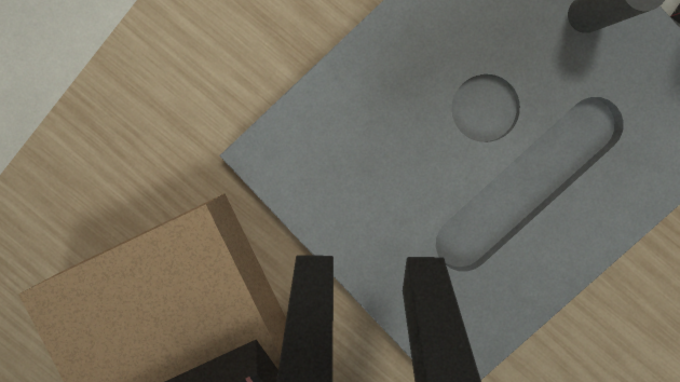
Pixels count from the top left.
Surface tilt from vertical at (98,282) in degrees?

90 degrees

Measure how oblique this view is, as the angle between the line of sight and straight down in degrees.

8 degrees

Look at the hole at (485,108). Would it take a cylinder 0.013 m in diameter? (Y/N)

Y

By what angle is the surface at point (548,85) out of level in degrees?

0 degrees

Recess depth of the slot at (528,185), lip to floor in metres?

0.006 m

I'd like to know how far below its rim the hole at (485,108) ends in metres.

0.004 m

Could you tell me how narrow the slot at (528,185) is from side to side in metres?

0.022 m

